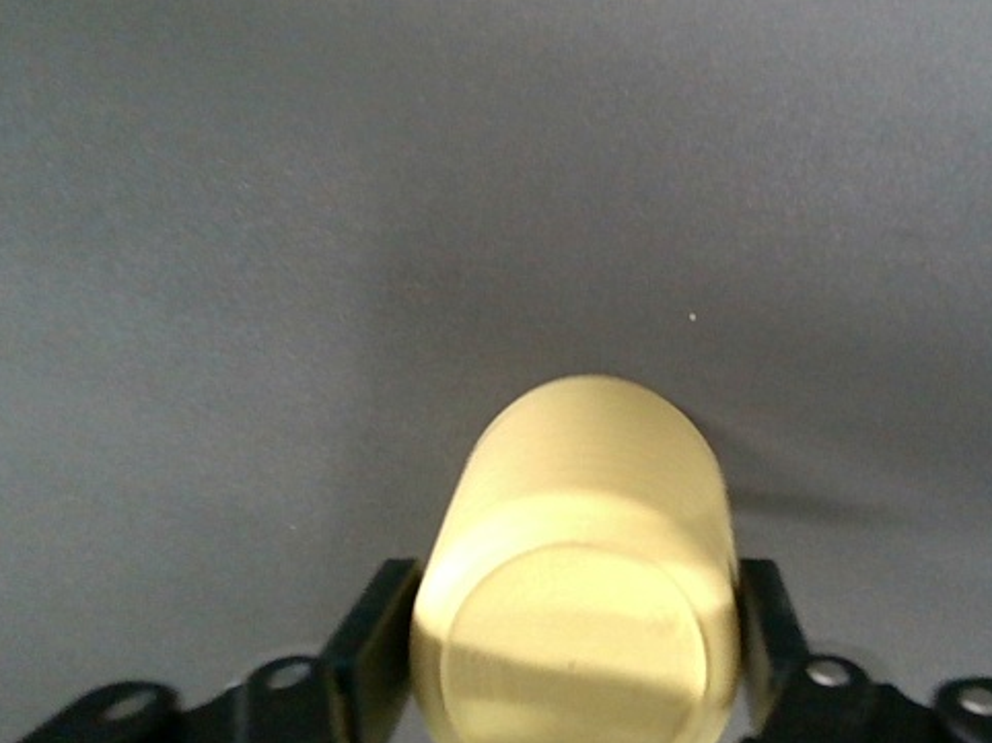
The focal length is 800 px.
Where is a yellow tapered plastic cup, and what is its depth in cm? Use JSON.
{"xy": [579, 661], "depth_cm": 13.3}
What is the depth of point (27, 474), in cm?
21.7
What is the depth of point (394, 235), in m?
0.21
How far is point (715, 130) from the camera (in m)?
0.21
